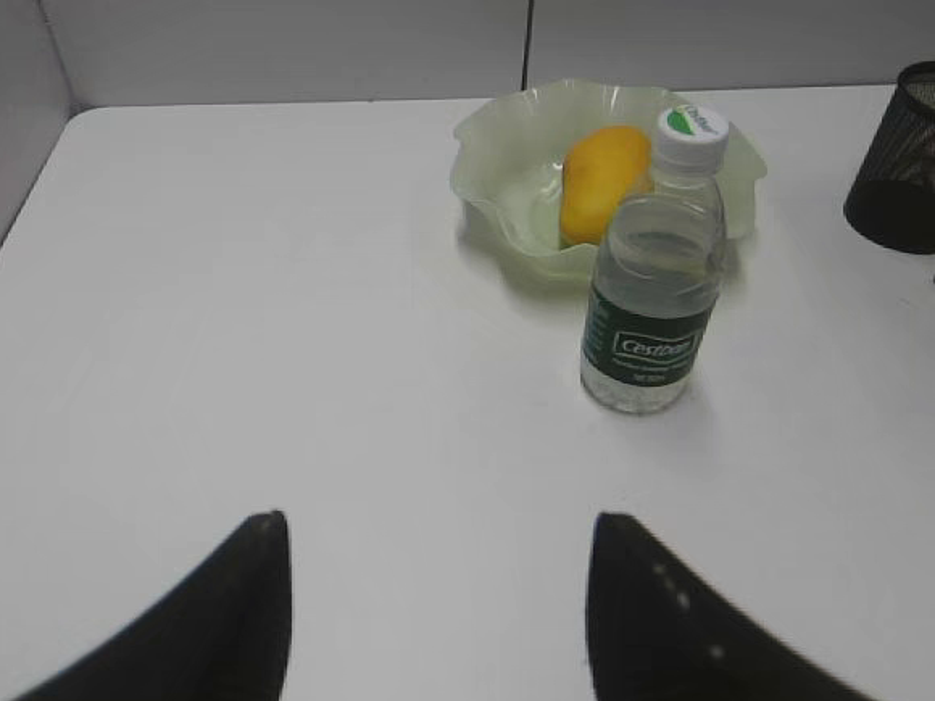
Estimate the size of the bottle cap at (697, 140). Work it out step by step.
Physical size: about 3.0 cm
Opposite edges: (655, 131), (724, 147)
Size in the image = sqrt((724 - 655)^2 + (147 - 131)^2) = 71 px
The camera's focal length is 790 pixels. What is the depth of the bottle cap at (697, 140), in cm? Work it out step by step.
Depth = focal length * physical size / size in the image = 790 * 3.0 / 71 = 33.4 cm
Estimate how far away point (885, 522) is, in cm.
40.5
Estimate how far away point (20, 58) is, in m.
0.606
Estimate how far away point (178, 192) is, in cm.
61.2
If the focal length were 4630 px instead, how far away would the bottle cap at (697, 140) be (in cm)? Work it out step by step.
Depth = focal length * physical size / size in the image = 4630 * 3.0 / 71 = 195.6 cm
